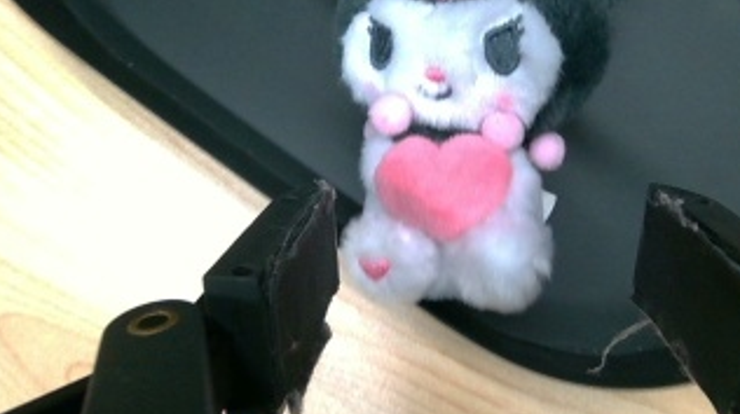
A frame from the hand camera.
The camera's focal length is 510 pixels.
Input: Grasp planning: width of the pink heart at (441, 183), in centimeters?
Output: Best guess: 3 centimeters.
